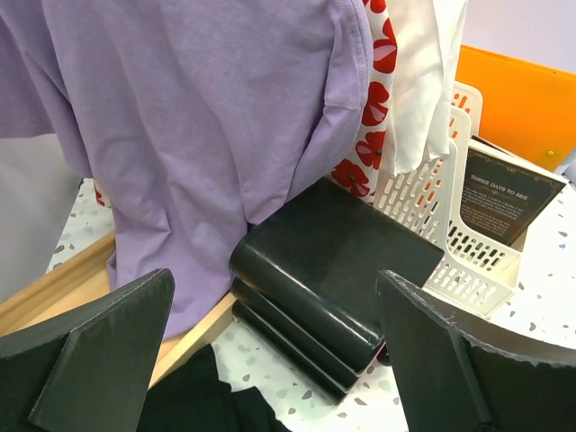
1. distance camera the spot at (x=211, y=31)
30.0 centimetres.
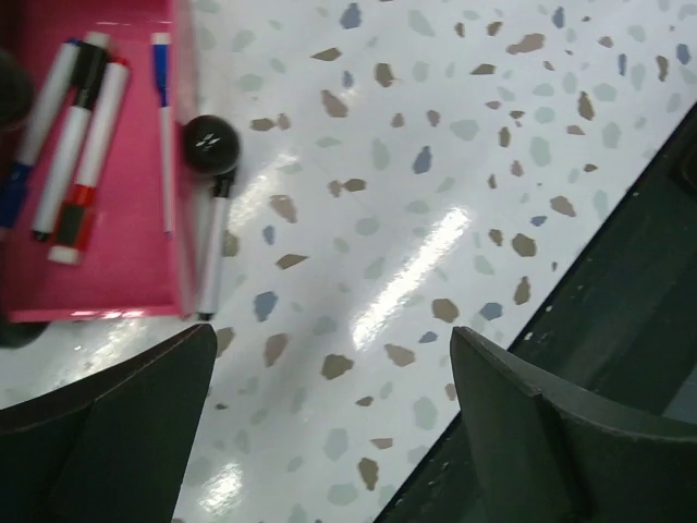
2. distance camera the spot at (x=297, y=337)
25.5 centimetres.
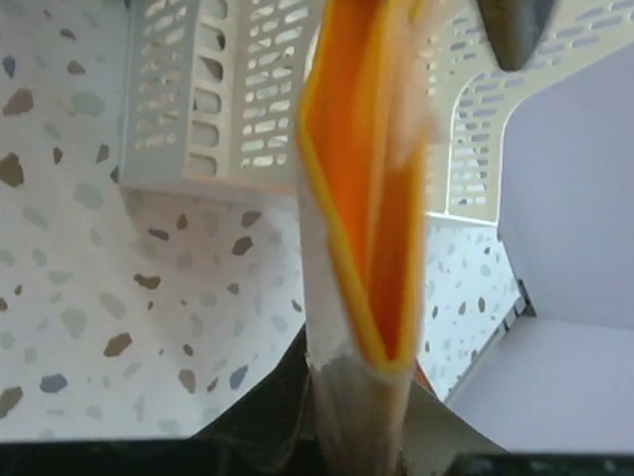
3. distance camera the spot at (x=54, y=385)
37.4 centimetres.
